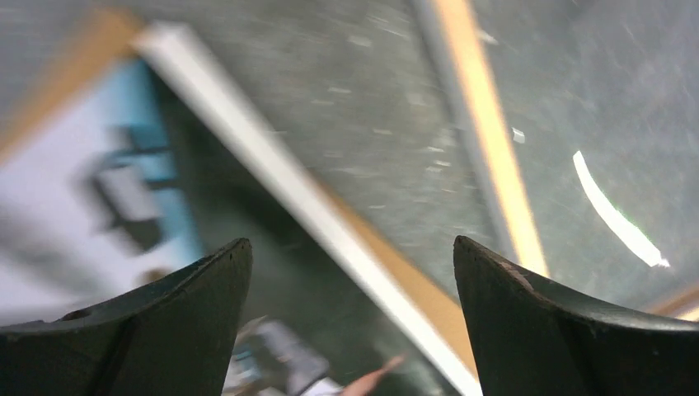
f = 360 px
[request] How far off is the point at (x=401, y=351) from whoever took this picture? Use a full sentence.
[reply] The distance between the lens and the point at (x=401, y=351) is 25.6cm.
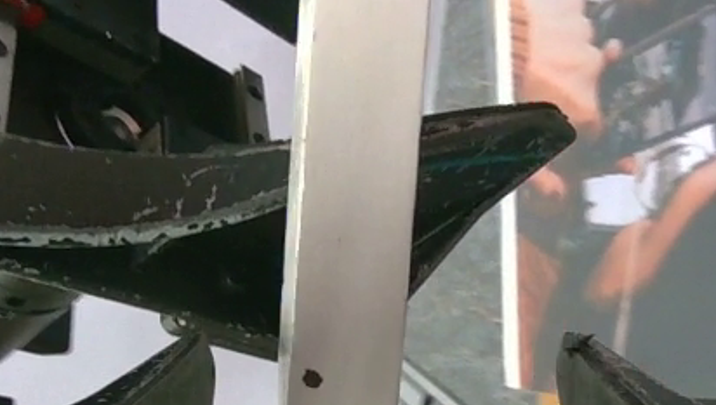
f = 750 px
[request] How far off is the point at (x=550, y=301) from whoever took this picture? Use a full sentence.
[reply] The distance between the lens and the point at (x=550, y=301) is 56.7cm.
